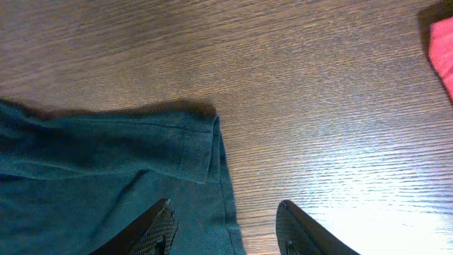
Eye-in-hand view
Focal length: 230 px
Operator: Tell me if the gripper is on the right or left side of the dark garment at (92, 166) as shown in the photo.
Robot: right
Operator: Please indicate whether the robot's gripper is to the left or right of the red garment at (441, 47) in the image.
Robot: left
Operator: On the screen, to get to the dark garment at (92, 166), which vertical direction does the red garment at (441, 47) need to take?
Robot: down
